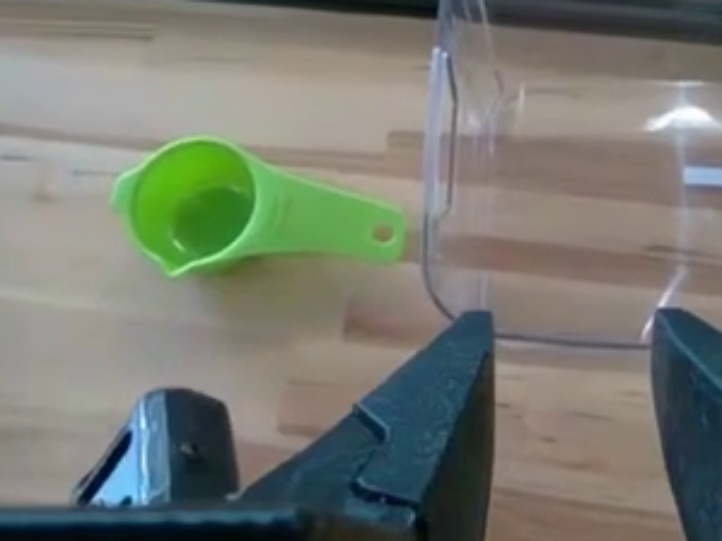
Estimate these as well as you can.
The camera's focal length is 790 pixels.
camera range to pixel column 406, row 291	39.5 cm
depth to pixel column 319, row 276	40.8 cm
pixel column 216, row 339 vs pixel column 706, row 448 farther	pixel column 216, row 339
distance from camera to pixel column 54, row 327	43.2 cm
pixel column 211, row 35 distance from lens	45.9 cm
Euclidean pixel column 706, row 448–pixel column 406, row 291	31.5 cm
